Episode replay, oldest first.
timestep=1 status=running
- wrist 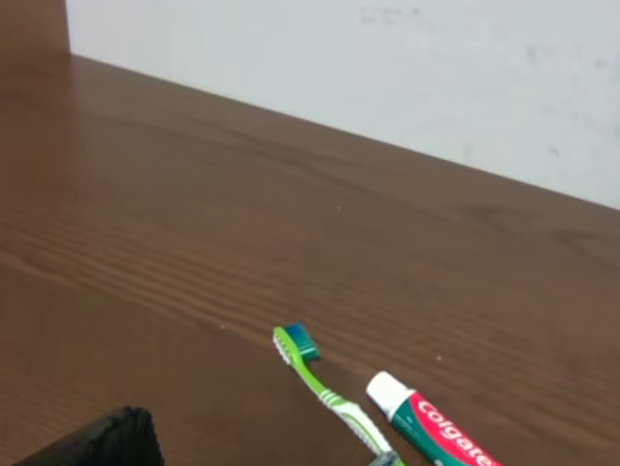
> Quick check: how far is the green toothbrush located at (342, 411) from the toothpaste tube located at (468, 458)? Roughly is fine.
Roughly 7 centimetres.
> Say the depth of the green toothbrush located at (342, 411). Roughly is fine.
It's about 30 centimetres away.
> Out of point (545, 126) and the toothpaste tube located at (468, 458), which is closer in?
That's the toothpaste tube located at (468, 458).
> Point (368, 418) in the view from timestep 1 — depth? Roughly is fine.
29 centimetres, roughly.
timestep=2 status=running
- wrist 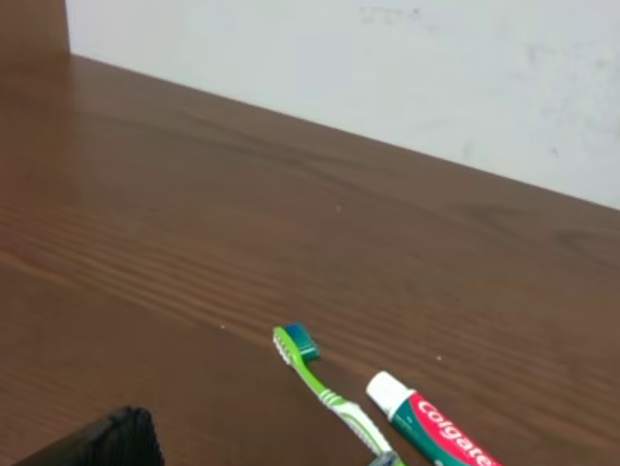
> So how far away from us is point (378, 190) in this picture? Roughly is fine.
It's about 53 centimetres away.
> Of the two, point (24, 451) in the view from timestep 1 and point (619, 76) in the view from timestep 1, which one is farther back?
The farther one is point (619, 76) in the view from timestep 1.
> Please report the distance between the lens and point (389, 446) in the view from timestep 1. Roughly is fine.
Around 28 centimetres.
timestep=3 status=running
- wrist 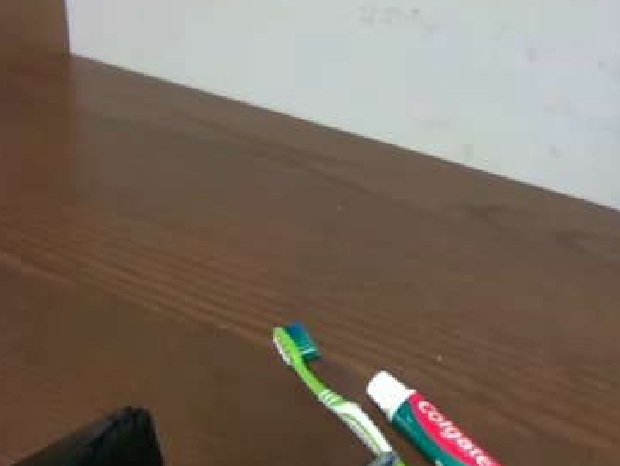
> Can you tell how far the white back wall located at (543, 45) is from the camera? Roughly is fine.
Looks like 52 centimetres.
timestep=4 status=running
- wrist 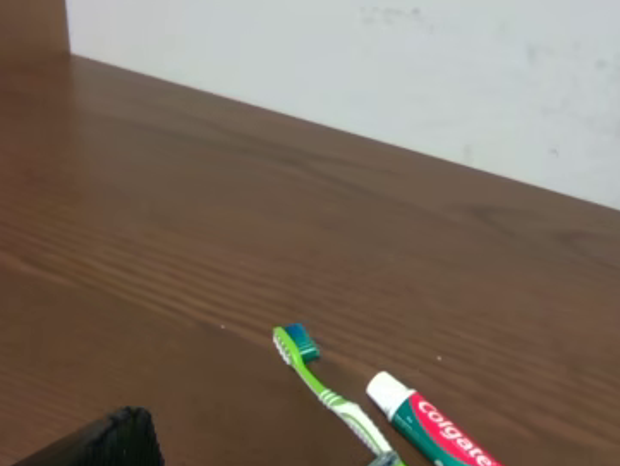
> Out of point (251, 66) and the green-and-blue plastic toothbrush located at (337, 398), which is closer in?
The green-and-blue plastic toothbrush located at (337, 398), by the look of it.
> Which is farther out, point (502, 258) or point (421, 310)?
The farther one is point (502, 258).
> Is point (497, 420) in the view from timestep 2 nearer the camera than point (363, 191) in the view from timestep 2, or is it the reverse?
Point (497, 420) in the view from timestep 2, it seems.
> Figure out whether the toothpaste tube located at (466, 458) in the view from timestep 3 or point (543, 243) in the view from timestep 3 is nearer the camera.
The toothpaste tube located at (466, 458) in the view from timestep 3 is closer.
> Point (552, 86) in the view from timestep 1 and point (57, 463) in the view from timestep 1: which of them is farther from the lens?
The more distant is point (552, 86) in the view from timestep 1.
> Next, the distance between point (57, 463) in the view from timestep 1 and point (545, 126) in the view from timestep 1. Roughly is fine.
approx 57 centimetres
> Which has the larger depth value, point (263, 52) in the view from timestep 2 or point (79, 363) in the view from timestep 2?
The more distant is point (263, 52) in the view from timestep 2.
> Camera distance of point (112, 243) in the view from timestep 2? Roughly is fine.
42 centimetres or so.
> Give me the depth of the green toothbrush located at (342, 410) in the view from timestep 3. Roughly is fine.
Around 30 centimetres.
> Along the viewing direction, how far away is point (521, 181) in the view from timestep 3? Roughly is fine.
I'd estimate 59 centimetres.
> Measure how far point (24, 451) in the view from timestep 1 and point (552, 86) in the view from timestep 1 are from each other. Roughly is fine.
Just about 51 centimetres.
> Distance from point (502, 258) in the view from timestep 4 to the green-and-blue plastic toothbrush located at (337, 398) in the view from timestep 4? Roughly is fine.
It's about 22 centimetres.
